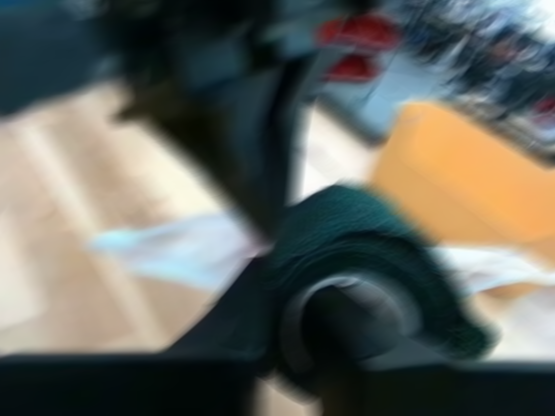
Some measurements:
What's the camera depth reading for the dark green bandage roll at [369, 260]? Roughly 8.8 cm.
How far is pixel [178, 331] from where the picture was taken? Maybe 24.7 cm.
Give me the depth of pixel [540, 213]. I'd say 55.0 cm.
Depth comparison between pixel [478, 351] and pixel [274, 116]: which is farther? It would be pixel [274, 116].
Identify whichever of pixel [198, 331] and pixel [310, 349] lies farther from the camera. I'd go with pixel [310, 349].
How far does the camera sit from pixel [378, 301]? Looks like 9.1 cm.
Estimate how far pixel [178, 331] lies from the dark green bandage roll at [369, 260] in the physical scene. Around 19.5 cm, point to point.
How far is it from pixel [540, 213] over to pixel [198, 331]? Looks like 61.9 cm.
